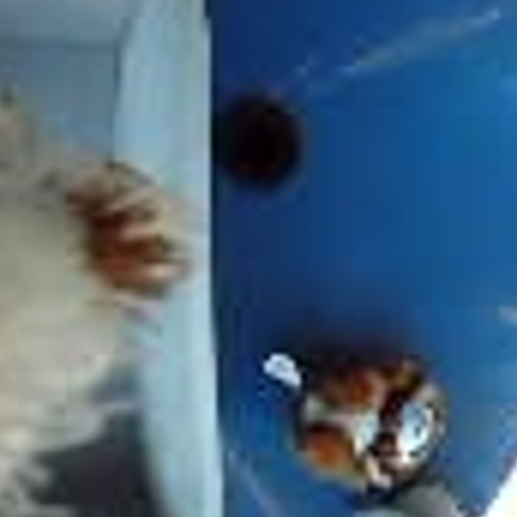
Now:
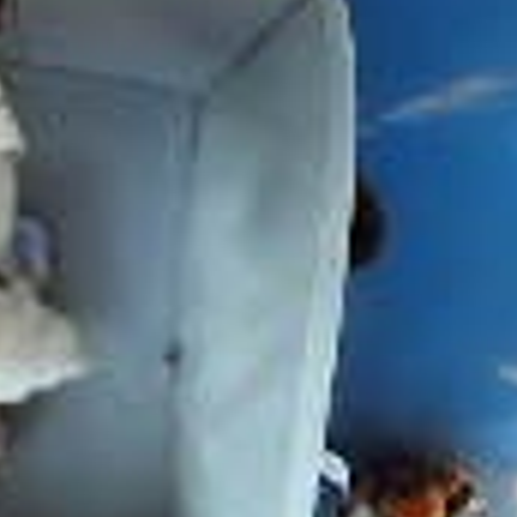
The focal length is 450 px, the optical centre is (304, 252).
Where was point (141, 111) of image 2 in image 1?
[67, 69]
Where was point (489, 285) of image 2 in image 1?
[417, 195]
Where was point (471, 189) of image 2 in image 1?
[387, 108]
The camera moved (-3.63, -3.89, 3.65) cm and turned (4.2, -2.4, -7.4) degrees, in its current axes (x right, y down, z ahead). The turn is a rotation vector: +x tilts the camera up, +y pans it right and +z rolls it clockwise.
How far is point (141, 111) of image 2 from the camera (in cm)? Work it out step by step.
Match in image 1: (67, 69)
Lens distortion: too large to triangulate
Depth by eye ≈ 24.1 cm
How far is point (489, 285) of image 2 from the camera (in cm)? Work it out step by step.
Match in image 1: (417, 195)
Lens distortion: too large to triangulate
Depth by eye ≈ 39.6 cm
